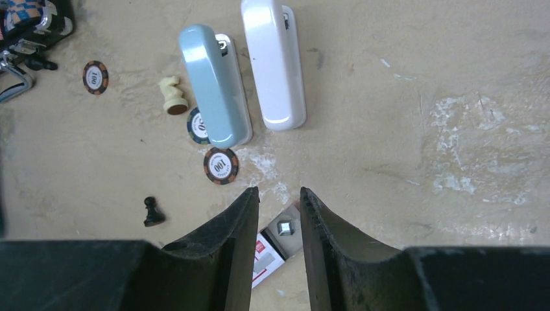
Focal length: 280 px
Need depth of the white stapler at (x=274, y=61) from the camera. I need it in centimeters.
Answer:
around 20.9 cm
Range to the pale blue stapler at (x=216, y=84) in centimeters?
Answer:
around 23.0 cm
The spot at (x=98, y=232) is how far from the camera in centimeters?
Answer:
around 36.7 cm
